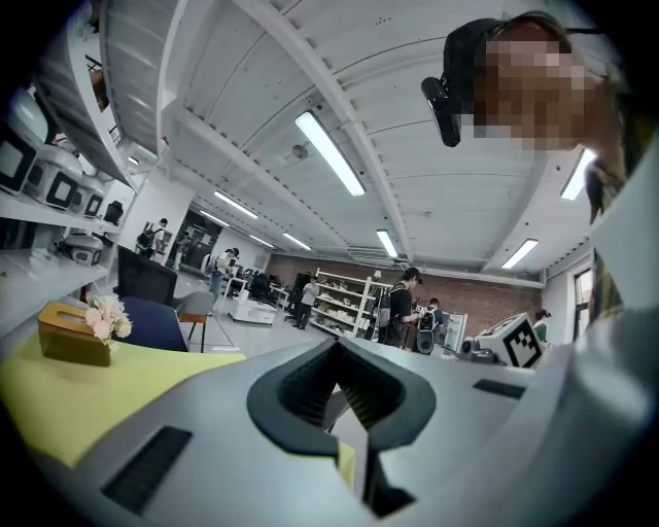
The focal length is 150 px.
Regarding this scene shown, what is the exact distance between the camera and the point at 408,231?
3181 millimetres

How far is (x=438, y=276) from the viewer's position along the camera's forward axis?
390.4 centimetres

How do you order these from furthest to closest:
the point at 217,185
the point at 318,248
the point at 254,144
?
the point at 318,248
the point at 217,185
the point at 254,144

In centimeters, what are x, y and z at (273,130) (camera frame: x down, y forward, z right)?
(-181.6, 168.8, -80.5)

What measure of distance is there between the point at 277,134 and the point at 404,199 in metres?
2.165

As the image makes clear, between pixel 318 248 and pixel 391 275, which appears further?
pixel 318 248

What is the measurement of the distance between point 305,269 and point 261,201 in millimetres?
2661

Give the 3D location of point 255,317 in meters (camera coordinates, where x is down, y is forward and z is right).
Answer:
(1.265, 3.223, -1.727)

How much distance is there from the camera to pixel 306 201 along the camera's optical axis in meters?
3.306

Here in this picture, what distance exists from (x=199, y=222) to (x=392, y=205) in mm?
5786

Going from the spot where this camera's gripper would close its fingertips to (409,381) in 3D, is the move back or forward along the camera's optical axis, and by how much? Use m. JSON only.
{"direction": "back", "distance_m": 0.055}

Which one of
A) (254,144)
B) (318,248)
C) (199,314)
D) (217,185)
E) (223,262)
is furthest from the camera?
(318,248)

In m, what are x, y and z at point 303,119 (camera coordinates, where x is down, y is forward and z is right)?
(-1.347, 1.158, -0.272)

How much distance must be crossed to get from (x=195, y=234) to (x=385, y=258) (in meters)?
6.251

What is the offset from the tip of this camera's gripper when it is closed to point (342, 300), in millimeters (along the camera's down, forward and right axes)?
(1152, 4715, 319)

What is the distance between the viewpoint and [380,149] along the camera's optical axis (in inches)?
64.12

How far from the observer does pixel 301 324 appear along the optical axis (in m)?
4.330

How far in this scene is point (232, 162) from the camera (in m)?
2.446

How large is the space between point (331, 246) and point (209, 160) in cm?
409.6

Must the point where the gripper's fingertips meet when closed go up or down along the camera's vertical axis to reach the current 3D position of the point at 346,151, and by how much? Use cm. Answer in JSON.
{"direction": "up", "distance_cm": 152.6}

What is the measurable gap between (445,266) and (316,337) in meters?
4.031

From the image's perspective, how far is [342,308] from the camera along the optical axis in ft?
15.505

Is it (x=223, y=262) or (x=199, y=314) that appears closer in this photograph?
(x=199, y=314)

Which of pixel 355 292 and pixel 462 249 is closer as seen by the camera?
pixel 462 249

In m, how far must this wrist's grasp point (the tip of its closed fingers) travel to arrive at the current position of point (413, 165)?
2.268

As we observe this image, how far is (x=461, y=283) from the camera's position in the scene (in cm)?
348.7

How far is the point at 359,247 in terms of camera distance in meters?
4.849
